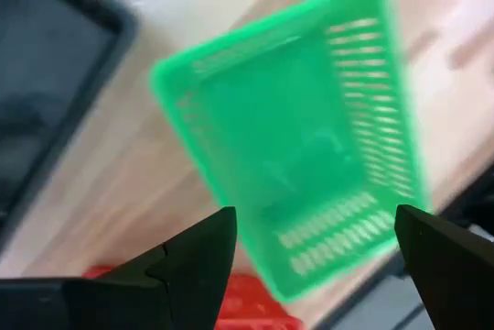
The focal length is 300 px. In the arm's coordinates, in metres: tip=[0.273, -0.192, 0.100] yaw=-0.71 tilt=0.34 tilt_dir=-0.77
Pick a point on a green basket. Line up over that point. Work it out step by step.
Green basket: at (283, 99)
Going straight down, the gripper lands at: (252, 142)
Error right in the image: about 0.023 m
Error up in the image: about 0.029 m
Image right, in the arm's axes = (cos(yaw), sin(yaw)) = (cos(-0.71), sin(-0.71)) = (0.758, -0.652)
Image up, in the arm's axes = (-sin(yaw), cos(yaw)) = (0.652, 0.758)
Move = error right * image right + error up * image up = 0.023 * (0.758, -0.652) + 0.029 * (0.652, 0.758) = (0.036, 0.007) m
Target = tip + move = (0.273, -0.192) + (0.036, 0.007) = (0.309, -0.185) m
Length of the move = sqrt(0.036^2 + 0.007^2) = 0.037 m
Lined up to begin with (within 0.02 m)? 0.037 >= 0.02, so no
